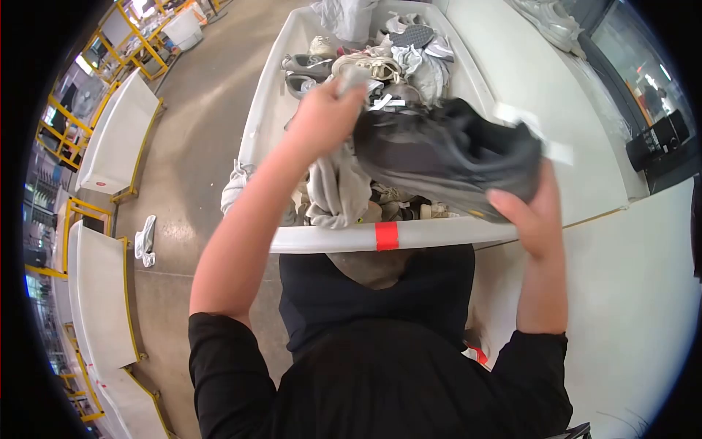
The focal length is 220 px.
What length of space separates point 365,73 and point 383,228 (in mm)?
320

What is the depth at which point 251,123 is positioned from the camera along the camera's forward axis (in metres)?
0.558

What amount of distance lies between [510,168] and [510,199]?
0.033 m

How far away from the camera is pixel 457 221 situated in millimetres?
479

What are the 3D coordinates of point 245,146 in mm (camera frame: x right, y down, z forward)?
(-354, -232, 546)

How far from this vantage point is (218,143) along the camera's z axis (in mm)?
1374

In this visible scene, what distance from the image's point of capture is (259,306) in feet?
4.009

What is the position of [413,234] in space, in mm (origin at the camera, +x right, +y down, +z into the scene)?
(98, 17, 478)

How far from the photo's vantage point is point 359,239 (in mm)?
488

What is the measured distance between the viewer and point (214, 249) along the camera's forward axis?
0.222 m

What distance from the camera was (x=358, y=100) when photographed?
0.252 m

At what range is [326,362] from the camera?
0.527m

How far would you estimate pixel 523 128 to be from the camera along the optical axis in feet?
0.557

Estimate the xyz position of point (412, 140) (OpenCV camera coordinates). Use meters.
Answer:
(0.051, -0.101, 0.245)
